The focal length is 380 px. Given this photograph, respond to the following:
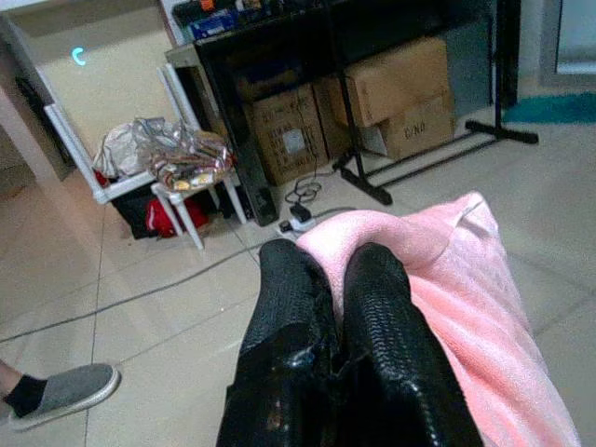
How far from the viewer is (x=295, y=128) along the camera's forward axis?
5.229 ft

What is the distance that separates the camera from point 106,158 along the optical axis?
60.27 inches

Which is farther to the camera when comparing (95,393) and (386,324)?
(95,393)

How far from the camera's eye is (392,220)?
11.2 cm

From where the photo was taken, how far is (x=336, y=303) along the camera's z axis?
0.251 ft

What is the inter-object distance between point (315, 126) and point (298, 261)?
1600 mm

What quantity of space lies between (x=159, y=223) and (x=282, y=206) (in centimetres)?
48.5

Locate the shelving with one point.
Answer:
(307, 56)

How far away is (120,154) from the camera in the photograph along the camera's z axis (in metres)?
1.525

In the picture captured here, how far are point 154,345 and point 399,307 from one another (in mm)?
1090

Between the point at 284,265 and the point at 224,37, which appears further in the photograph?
the point at 224,37

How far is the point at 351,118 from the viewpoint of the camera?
1327 millimetres

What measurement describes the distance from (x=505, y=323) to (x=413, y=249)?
4.4cm

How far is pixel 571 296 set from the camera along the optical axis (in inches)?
31.84

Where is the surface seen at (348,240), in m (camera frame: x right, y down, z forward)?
(0.012, 0.005, 0.091)

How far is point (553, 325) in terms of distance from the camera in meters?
0.764

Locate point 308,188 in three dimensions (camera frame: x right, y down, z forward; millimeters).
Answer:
(37, -126, 1554)

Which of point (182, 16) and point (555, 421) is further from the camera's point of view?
point (182, 16)
